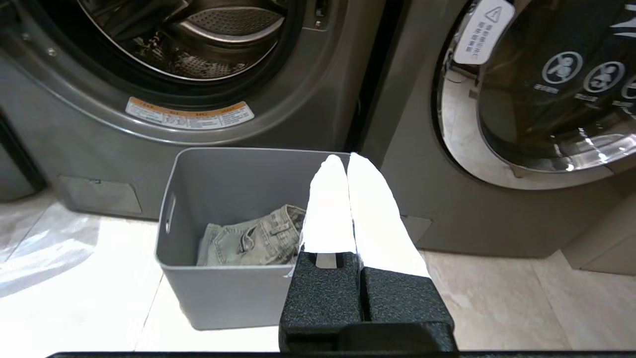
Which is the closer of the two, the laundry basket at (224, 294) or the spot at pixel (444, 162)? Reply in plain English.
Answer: In the comparison between the laundry basket at (224, 294) and the spot at pixel (444, 162), the closer to the camera is the laundry basket at (224, 294).
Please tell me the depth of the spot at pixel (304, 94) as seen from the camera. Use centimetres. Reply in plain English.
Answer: Looking through the camera, the spot at pixel (304, 94) is about 60cm away.
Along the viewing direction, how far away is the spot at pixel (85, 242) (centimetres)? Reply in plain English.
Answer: Looking through the camera, the spot at pixel (85, 242) is about 75cm away.
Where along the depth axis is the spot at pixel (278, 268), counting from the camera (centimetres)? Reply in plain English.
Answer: The spot at pixel (278, 268) appears at a camera distance of 50cm.
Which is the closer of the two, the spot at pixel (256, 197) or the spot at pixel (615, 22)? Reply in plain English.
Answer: Depth-wise, of the spot at pixel (256, 197) and the spot at pixel (615, 22), the nearer is the spot at pixel (615, 22).
